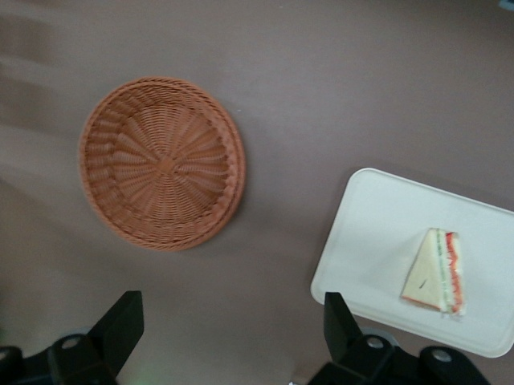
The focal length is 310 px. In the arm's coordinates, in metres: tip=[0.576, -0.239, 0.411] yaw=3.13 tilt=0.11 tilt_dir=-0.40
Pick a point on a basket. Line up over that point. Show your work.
Basket: pixel (161, 156)
Where the gripper would land: (274, 197)
Gap right in the picture ≈ -0.201 m
Gap up in the picture ≈ 0.077 m
Picture right, in the arm's axes = (cos(yaw), sin(yaw)) = (cos(3.13), sin(3.13)) = (-1.000, 0.012)
Picture up, in the arm's axes = (-sin(yaw), cos(yaw)) = (-0.012, -1.000)
Move = gap right × picture right + gap up × picture up = -0.201 × (-1.000, 0.012) + 0.077 × (-0.012, -1.000) = (0.200, -0.079) m
Goal = tip + move = (0.576, -0.239) + (0.200, -0.079) = (0.776, -0.318) m
Distance to move = √(0.200² + (-0.079)²) = 0.215 m
Lined up before moving (within 0.02 m)? 0.215 ≥ 0.02, so no
